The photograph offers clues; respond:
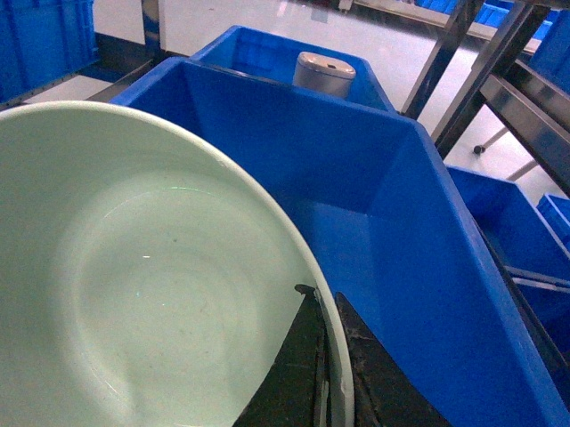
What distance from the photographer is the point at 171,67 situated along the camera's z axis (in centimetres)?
43.7

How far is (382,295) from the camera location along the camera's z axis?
17.76 inches

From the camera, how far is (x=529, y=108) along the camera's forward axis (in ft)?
2.114

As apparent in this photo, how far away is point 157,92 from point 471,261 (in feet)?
1.205

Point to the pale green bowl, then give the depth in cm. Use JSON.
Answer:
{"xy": [134, 276], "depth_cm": 11.7}

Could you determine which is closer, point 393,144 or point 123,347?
point 123,347

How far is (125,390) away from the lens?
11.6cm

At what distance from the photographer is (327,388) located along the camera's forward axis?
0.081 meters

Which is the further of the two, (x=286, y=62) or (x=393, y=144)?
(x=286, y=62)

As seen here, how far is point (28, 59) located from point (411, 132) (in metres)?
0.691

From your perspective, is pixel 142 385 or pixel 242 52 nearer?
pixel 142 385

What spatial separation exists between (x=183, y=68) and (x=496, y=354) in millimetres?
466

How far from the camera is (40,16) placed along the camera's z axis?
655 millimetres

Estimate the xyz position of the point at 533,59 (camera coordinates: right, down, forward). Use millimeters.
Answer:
(539, -366, 807)

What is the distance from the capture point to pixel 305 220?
54.2cm

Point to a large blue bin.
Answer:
[392,205]

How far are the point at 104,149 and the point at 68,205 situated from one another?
0.089 ft

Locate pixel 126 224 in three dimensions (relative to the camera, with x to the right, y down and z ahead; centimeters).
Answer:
(-5.3, 0.1, 11.3)

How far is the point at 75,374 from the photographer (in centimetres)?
11.5
